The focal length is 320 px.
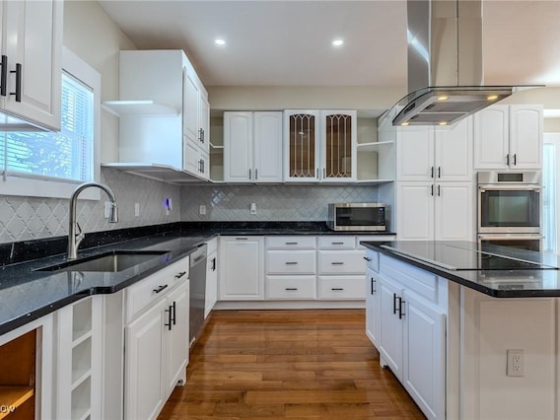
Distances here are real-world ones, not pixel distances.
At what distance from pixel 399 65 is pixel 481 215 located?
75.1 inches

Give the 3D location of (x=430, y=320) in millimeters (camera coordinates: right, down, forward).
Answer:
(751, 554, 1607)

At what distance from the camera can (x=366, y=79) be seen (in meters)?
3.77

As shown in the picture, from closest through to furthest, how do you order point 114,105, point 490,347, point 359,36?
1. point 490,347
2. point 114,105
3. point 359,36

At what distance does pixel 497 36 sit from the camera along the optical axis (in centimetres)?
284

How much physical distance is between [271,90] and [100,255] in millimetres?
2861

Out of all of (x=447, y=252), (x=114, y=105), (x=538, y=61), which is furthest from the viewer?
(x=538, y=61)

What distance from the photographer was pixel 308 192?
4.25 meters

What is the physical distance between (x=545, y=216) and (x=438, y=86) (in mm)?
4073

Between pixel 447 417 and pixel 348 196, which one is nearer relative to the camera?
pixel 447 417

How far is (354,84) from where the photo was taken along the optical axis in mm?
3912

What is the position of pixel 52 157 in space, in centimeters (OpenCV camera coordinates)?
(-129, -30, 180)

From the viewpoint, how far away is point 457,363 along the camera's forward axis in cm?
145

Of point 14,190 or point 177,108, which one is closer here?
point 14,190

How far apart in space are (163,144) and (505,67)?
3.63 m

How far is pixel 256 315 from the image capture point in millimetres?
3515

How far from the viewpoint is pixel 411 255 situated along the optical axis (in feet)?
6.04

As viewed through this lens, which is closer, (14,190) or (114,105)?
(14,190)

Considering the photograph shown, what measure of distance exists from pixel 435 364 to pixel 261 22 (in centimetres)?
264

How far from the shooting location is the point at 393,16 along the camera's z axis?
2.51m

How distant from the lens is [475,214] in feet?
12.0

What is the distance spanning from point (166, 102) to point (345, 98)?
227 cm

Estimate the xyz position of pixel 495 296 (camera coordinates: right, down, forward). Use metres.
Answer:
(0.75, 0.30, 1.12)
